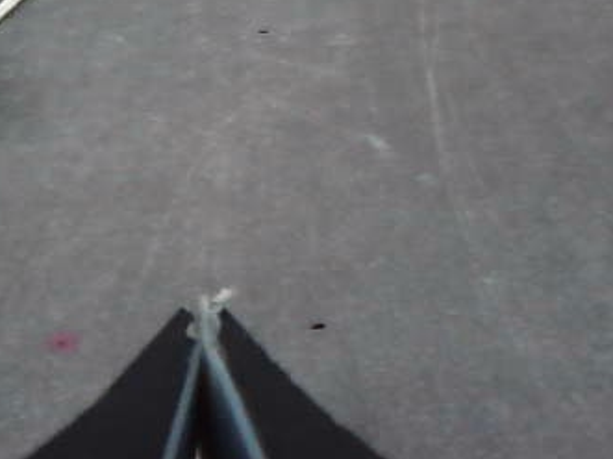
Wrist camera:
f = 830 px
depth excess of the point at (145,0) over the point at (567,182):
156 millimetres
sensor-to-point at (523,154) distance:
384 millimetres
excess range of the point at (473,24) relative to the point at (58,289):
181 millimetres
